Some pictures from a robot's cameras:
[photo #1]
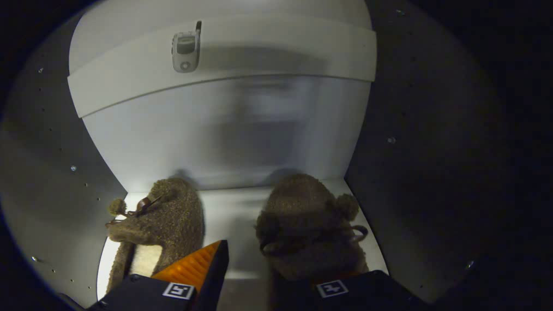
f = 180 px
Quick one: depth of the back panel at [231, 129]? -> 6.7 inches
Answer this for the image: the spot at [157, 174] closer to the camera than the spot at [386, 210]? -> No
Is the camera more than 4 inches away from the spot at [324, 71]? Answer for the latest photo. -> Yes
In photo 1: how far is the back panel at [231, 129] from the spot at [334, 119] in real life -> 4.2 inches
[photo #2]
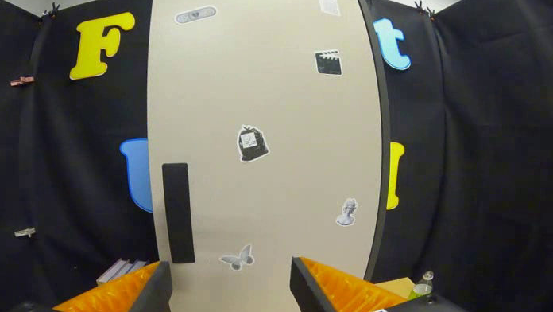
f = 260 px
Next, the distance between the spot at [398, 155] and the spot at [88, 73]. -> 49.9 inches
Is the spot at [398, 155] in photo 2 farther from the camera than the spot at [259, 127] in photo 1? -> Yes
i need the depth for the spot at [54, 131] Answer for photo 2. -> 27.5 inches
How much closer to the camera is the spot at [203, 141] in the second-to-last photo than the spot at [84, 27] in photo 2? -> 21.5 inches
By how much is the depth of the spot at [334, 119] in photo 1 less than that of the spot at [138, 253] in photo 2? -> 23.4 inches
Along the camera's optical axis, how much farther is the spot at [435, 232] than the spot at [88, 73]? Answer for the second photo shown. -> 10.4 inches
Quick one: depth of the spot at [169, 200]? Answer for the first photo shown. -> 6.3 inches
